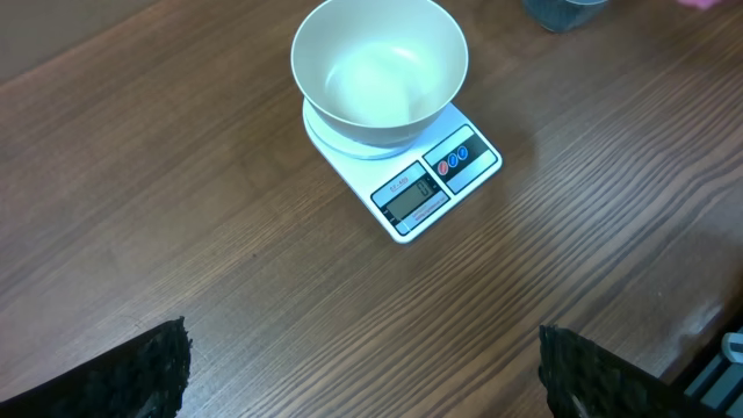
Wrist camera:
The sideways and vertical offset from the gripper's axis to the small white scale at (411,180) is 4.1 cm right and 7.4 cm down.
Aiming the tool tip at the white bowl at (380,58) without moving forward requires 0.9 cm right and 3.9 cm up.
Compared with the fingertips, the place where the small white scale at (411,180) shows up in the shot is higher.
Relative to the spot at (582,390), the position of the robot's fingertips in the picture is higher.
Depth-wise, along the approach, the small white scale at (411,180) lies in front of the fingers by 29.9 cm.
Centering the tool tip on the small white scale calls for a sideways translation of 4.1 cm right.
